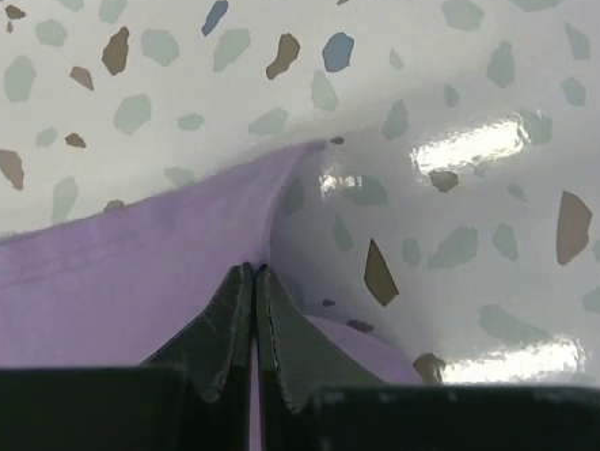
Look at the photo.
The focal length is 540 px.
> If I'm looking through this camera, how far away is point (245, 152)? In mm, please. Just the number.
223
> Tell me the distance from the viewpoint to point (151, 348). In mm, please. Just the number.
242
> Between point (413, 159) and point (78, 216), how far is it? In mm, please. Just the number.
149
> How far does the camera sit from point (346, 128)? In mm, please. Just the number.
217
> From this vantage point, how far off is point (48, 87)? In mm, please. Just the number.
231
> Distance from point (151, 348) to point (48, 87)? In mm, please. Just the number.
128
